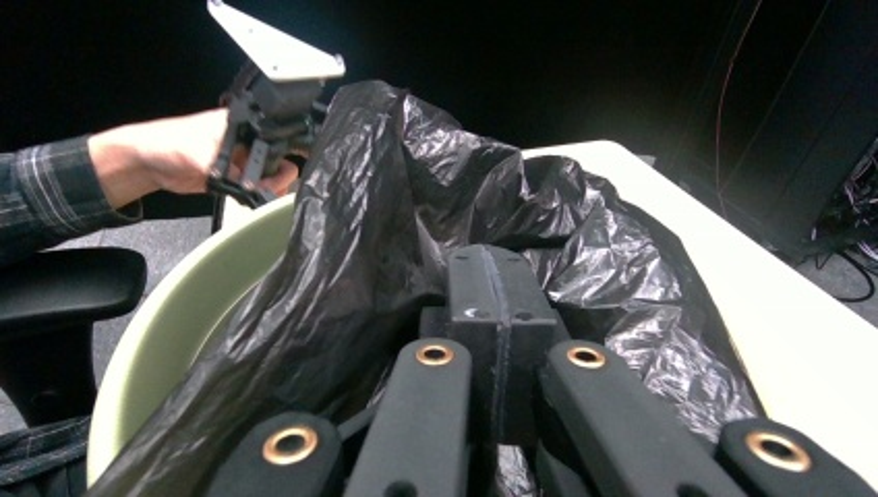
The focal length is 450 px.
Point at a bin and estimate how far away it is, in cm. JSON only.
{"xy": [195, 301], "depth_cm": 18.2}
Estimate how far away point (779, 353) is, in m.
0.412
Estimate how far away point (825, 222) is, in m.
1.504
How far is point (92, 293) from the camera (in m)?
0.399
